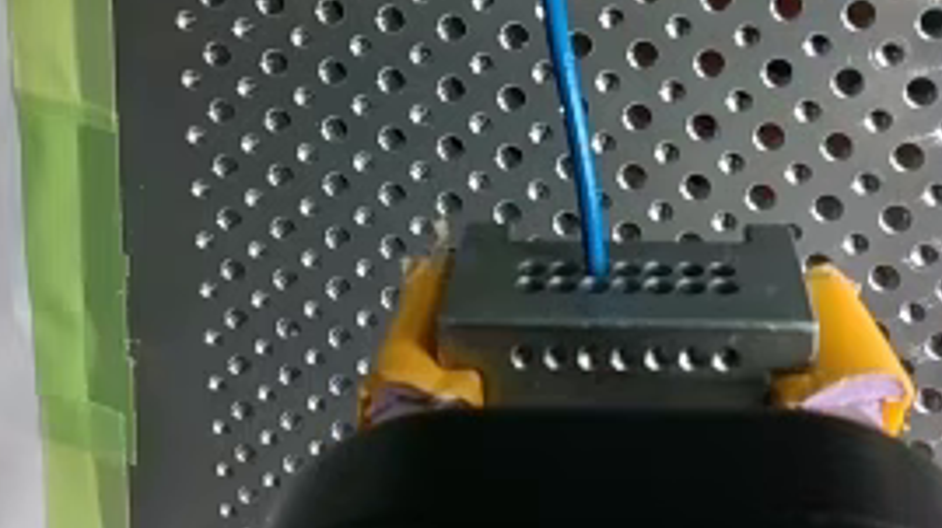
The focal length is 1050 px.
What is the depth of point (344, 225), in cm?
35.8
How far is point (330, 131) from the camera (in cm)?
34.8
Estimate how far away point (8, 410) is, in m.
0.430
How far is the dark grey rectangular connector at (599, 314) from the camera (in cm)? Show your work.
Physical span ≈ 3.9 cm
Opposite edges: (442, 314), (810, 314)
Span in pixels = 810 − 442 = 368 px
Depth = focal length × physical span / span in pixels = 1050 × 3.9 / 368 = 11.1 cm
